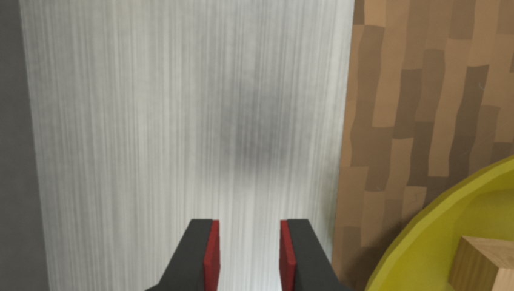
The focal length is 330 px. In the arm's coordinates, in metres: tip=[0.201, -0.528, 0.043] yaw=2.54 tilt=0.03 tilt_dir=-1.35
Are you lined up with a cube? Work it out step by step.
Cube: at (483, 265)
Spot straight below the gripper: (252, 193)
Error right in the image ~ 0.087 m
Error up in the image ~ -0.019 m
Image right, in the arm's axes = (cos(yaw), sin(yaw)) = (cos(2.54), sin(2.54)) = (-0.824, 0.566)
Image up, in the arm's axes = (-sin(yaw), cos(yaw)) = (-0.566, -0.824)
Move = error right * image right + error up * image up = 0.087 * (-0.824, 0.566) + (-0.019) * (-0.566, -0.824) = (-0.061, 0.065) m
New position = tip + move = (0.201, -0.528) + (-0.061, 0.065) = (0.140, -0.463) m
Distance to move = sqrt((-0.061)**2 + 0.065**2) = 0.089 m
Lined up (within 0.02 m)? 0.089 >= 0.02, so no
